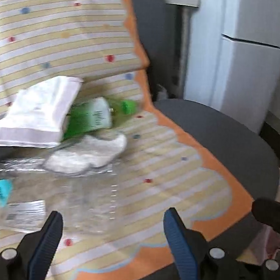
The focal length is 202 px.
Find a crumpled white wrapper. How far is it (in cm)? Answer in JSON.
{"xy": [86, 153], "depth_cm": 29.6}
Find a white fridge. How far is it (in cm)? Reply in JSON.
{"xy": [254, 35], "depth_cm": 43.6}
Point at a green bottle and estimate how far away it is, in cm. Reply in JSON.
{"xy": [95, 116], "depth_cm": 36.0}
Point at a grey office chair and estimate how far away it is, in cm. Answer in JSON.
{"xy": [221, 127], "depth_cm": 36.5}
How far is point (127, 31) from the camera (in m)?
0.360
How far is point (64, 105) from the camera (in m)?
0.308
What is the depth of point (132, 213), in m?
0.250
